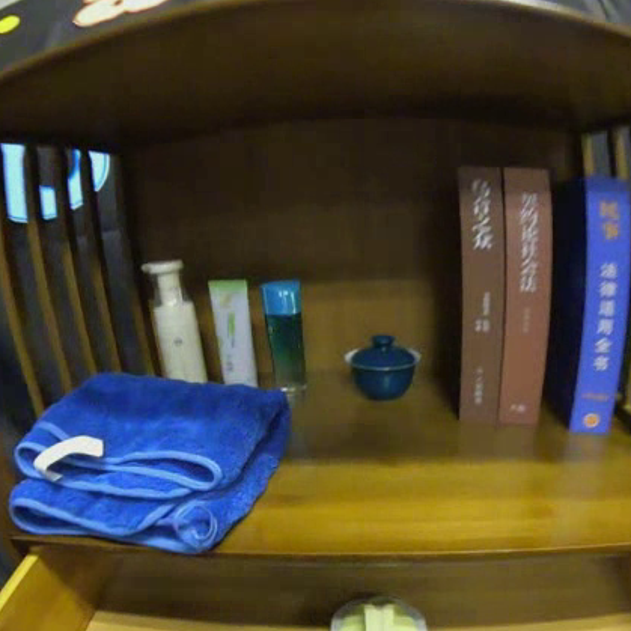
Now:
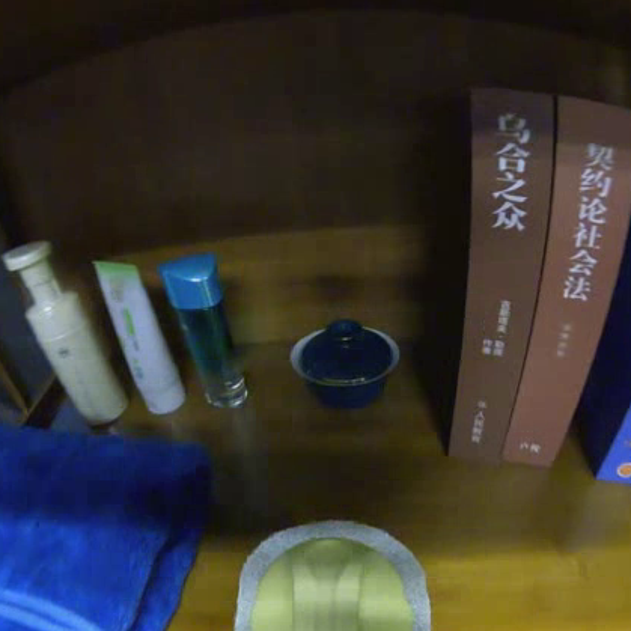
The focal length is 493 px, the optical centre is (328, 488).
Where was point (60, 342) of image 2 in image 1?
[177, 333]
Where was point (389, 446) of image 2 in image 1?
[416, 418]
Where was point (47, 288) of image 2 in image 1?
[174, 292]
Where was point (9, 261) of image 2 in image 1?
[151, 267]
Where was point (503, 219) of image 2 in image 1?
[479, 242]
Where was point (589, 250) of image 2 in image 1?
[531, 258]
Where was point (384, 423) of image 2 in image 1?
[412, 407]
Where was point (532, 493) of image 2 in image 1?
[526, 441]
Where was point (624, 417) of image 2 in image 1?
[577, 374]
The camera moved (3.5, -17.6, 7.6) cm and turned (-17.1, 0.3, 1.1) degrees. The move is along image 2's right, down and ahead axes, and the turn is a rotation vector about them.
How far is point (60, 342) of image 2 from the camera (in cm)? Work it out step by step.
In image 1: (177, 333)
Lens distortion: too large to triangulate
Estimated depth ≈ 30.6 cm
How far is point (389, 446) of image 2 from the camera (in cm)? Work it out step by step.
In image 1: (416, 418)
Lens distortion: too large to triangulate
Estimated depth ≈ 33.4 cm
